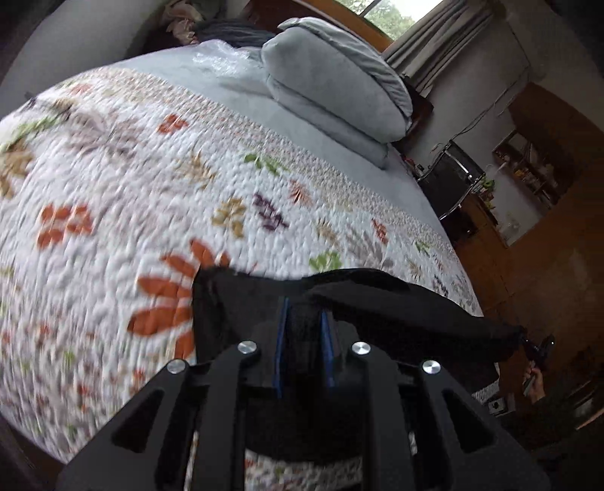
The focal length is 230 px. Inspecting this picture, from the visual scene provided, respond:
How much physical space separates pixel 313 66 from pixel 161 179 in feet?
2.350

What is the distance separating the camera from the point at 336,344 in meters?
0.079

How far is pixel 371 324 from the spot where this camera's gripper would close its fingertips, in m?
0.044

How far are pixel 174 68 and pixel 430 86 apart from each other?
79.34 inches

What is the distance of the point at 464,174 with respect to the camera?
1.296 meters

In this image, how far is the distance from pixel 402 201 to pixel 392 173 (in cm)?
29.2

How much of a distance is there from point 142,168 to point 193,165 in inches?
3.73

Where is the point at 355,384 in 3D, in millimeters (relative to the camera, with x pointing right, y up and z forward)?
(16, -43, 63)

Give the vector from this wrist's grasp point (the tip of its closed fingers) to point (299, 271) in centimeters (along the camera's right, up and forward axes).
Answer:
(-0.7, 0.0, 21.4)

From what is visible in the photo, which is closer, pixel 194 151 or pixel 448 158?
pixel 194 151

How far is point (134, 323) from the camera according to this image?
0.156 m

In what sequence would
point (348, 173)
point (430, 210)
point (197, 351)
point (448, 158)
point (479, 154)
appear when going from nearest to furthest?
1. point (197, 351)
2. point (348, 173)
3. point (430, 210)
4. point (448, 158)
5. point (479, 154)

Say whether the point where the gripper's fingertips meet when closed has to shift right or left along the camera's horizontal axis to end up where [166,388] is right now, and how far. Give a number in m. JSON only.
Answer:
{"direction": "left", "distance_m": 0.040}

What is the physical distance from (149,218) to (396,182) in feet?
3.706

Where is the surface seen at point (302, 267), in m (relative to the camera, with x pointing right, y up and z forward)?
(-0.002, -0.030, 0.356)

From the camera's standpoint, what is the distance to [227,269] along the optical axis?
0.809 feet

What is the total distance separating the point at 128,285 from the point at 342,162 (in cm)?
79.4

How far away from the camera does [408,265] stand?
0.607 m

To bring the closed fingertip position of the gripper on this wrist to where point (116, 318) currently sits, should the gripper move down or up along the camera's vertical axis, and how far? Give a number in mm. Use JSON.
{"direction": "down", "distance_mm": 27}

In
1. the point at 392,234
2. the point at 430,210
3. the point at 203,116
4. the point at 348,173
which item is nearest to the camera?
the point at 203,116

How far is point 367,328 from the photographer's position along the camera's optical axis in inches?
5.27

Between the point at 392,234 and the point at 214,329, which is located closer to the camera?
the point at 214,329

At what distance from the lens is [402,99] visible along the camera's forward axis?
86.1 centimetres

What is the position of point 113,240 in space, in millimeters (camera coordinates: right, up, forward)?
(-198, 8, 180)

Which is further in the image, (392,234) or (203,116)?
(392,234)

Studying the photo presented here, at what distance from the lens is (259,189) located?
1.342ft

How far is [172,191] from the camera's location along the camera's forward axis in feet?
0.900
